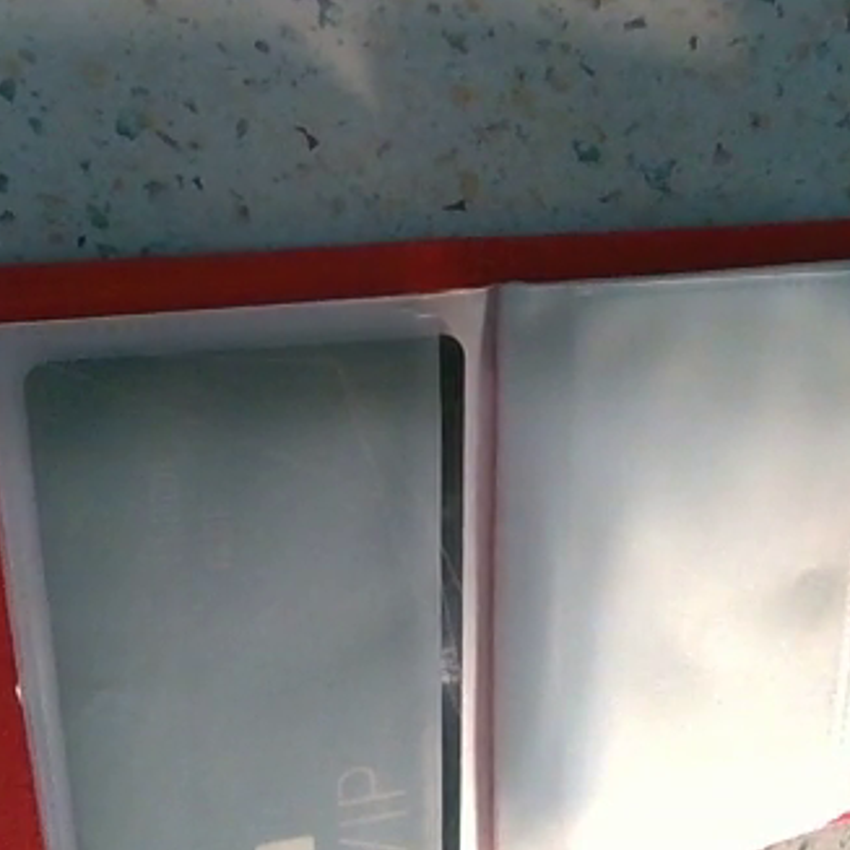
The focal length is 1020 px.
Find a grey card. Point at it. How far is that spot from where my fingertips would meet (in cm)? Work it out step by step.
Where the fingertips would meet: at (393, 814), depth ≈ 9.3 cm
Grey card: at (243, 521), depth ≈ 12.7 cm
Forward = object depth − fingertip depth = 12.7 − 9.3 = 3.4 cm
Right of the fingertips ≈ -1.8 cm
Down from the fingertips ≈ -2.4 cm
Total distance = √(forward² + right² + down²) = √(3.4² + (-1.8)² + (-2.4)²) = 4.5 cm
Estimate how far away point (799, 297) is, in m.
0.146
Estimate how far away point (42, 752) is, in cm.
12.9
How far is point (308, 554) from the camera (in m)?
0.130
